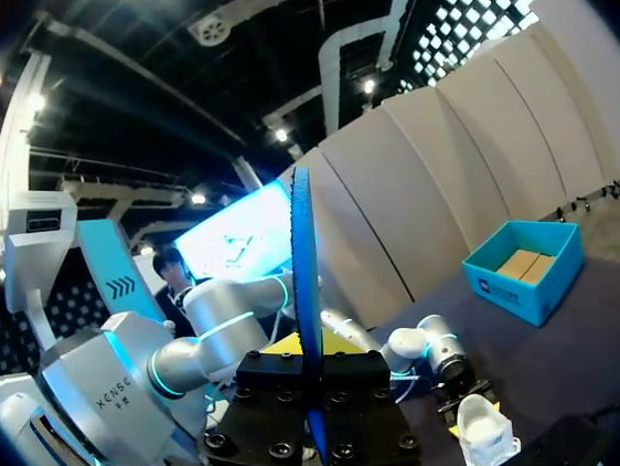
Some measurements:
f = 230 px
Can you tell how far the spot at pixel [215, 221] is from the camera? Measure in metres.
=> 1.789 m from the camera.
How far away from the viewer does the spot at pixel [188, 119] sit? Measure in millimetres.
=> It's 3709 mm away.
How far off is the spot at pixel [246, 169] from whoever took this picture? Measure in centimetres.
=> Its depth is about 558.7 cm.
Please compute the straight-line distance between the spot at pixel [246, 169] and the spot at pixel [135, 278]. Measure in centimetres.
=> I'd say 416.7 cm.
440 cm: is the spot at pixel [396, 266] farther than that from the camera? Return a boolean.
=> false
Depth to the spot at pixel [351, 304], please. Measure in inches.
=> It's roughly 85.4 in from the lens.
